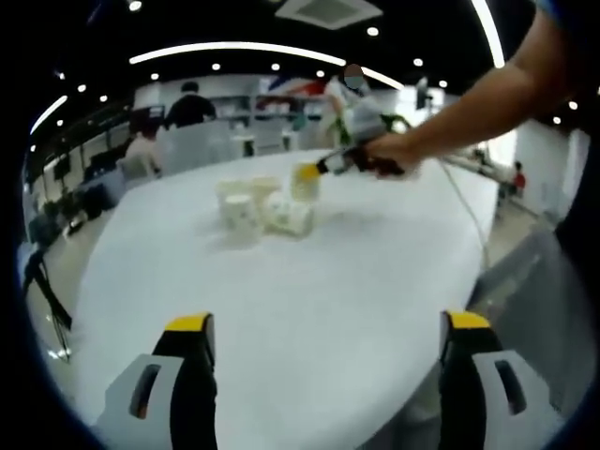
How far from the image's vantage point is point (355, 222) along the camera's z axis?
0.43 meters

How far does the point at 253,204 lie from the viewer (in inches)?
12.98

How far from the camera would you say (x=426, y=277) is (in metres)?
0.29

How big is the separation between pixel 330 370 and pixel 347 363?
19mm

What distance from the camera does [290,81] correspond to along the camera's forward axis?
15.146 feet

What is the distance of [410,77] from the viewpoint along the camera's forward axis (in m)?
4.10

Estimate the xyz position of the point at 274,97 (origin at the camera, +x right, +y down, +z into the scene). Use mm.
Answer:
(-1264, -3721, 4562)

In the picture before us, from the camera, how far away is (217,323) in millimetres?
200

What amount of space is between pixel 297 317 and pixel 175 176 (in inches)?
40.15

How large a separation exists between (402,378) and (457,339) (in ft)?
0.44

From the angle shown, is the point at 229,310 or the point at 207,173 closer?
the point at 229,310

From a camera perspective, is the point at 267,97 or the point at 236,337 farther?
the point at 267,97

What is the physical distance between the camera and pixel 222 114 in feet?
13.02

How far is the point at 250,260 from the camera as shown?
0.31 m

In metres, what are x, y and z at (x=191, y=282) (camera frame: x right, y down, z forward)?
(-0.195, 0.079, 0.252)

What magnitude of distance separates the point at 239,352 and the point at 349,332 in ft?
0.41

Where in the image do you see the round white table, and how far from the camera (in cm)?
(310,300), 24.7 cm

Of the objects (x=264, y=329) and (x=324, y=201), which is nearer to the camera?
(x=264, y=329)

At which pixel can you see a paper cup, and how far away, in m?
(305,189), 0.402 m
